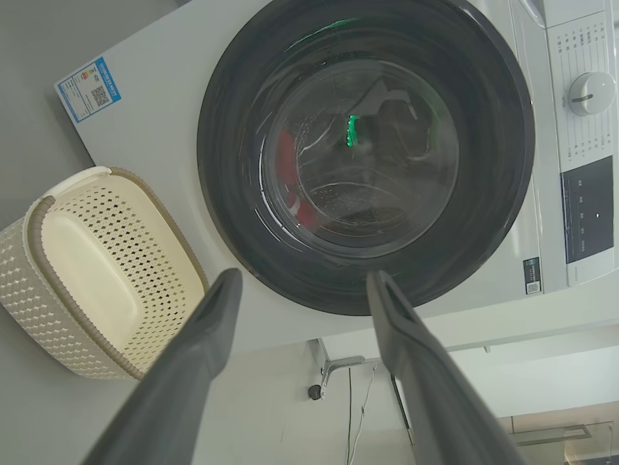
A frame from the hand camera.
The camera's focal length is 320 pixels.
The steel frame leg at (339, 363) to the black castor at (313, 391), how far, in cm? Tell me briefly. About 17.5 cm, straight-line.
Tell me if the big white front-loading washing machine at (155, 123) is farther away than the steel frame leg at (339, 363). no
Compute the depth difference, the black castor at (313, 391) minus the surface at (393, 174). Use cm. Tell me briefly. About 84.7 cm further away.
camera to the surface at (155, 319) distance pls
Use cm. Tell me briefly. Close to 56.7 cm.
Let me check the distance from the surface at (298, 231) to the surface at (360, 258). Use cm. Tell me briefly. About 11.9 cm.
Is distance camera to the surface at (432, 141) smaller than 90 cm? yes
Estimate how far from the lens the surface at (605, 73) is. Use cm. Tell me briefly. I'd say 42.0 cm.
